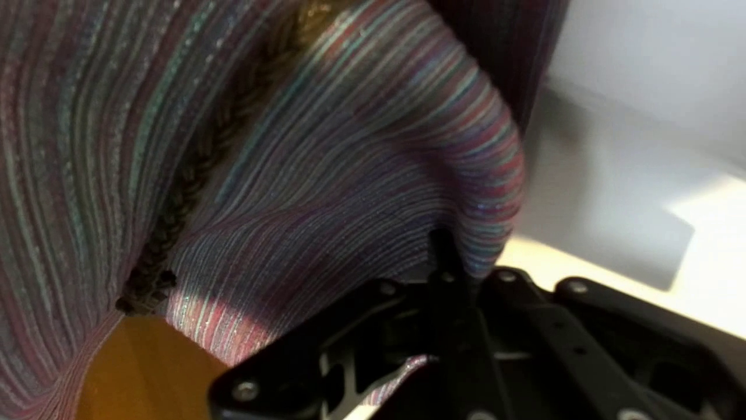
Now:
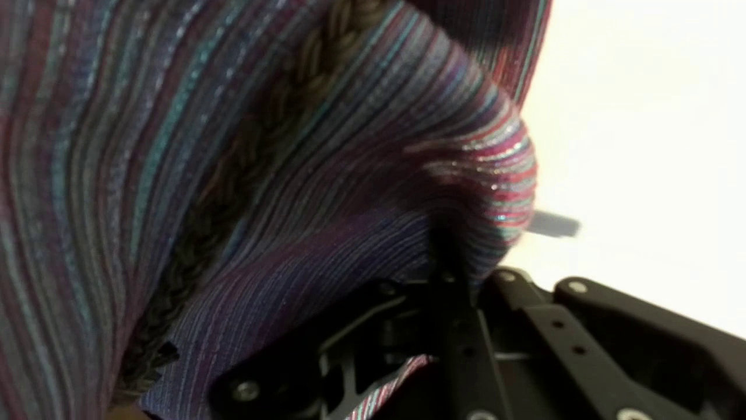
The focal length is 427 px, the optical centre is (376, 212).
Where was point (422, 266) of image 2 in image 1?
moved
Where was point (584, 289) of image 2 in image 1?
on the gripper
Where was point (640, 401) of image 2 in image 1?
on the gripper
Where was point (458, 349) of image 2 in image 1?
on the gripper
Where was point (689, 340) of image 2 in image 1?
on the gripper
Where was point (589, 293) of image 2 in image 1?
on the gripper
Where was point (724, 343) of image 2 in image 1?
on the gripper
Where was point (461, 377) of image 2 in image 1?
on the gripper
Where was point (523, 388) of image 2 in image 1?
on the gripper
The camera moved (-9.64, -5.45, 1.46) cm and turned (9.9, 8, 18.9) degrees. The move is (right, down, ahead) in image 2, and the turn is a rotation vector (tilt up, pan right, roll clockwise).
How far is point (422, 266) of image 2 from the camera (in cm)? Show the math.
In image 1: it moved, so can't triangulate
Depth by eye ≈ 13.8 cm
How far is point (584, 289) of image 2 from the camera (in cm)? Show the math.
In image 1: it moves with the camera, so can't triangulate
Depth by eye ≈ 11.8 cm
